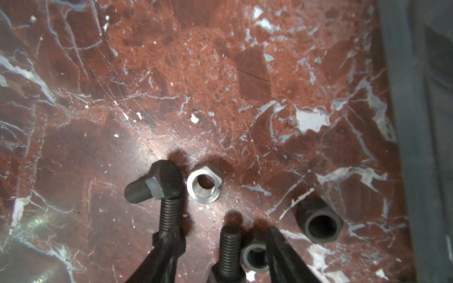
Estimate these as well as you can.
Input: Looking at the picture, are the fingertips to the right or to the left of the dark nut @ (256,256)?
Output: Left
Input: Gripper fingertips to the black screw @ (229,250), straight line: more than 10 mm? Return a boolean.
Output: True
Input: which way vertically in the image should the gripper go to back away from the dark nut @ (256,256), down or up?
Output: Up
